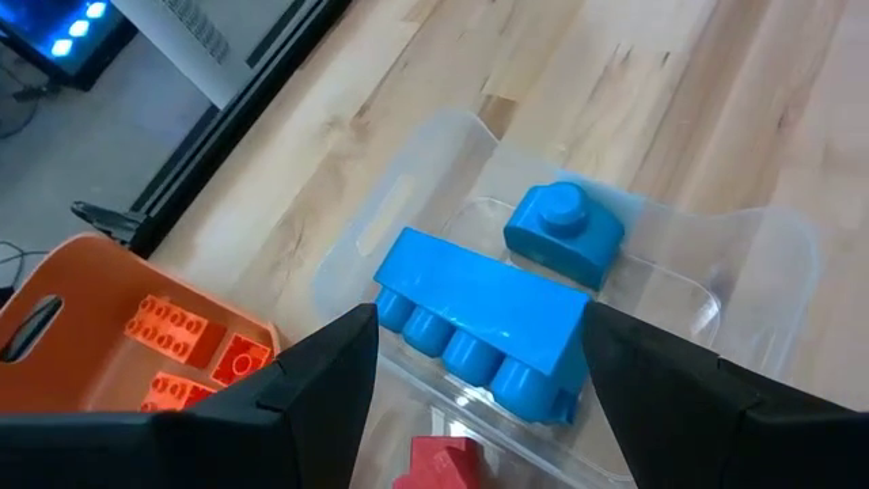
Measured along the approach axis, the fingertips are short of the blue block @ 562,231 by 5.0 inches.
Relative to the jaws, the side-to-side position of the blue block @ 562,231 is 2.2 inches right.
